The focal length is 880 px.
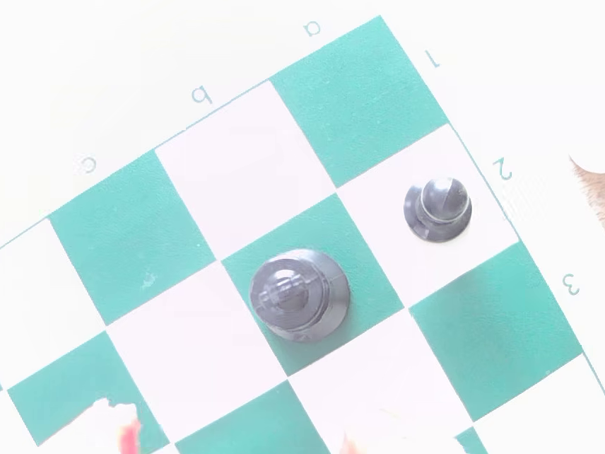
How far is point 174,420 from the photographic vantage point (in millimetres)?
240

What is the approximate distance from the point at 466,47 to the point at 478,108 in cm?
1.9

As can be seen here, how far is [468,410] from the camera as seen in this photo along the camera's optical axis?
235 mm

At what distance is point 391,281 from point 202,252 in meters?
0.053

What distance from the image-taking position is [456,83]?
0.802 feet

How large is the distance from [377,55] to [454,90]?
0.024m

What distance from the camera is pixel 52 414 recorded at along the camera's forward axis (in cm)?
24.3

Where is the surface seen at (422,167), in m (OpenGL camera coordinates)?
(0.033, 0.017, -0.242)

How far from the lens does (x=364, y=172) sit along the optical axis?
243 millimetres

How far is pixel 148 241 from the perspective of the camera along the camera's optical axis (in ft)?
0.806

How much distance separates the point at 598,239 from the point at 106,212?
5.58 inches

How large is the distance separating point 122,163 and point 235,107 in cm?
3.6

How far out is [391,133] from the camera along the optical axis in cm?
24.4

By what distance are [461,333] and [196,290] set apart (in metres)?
0.075

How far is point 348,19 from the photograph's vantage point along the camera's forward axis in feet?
0.816

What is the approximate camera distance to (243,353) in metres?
0.241

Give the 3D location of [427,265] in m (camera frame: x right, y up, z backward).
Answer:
(0.034, -0.011, -0.240)

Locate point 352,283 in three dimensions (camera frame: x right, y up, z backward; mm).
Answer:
(14, -16, -241)
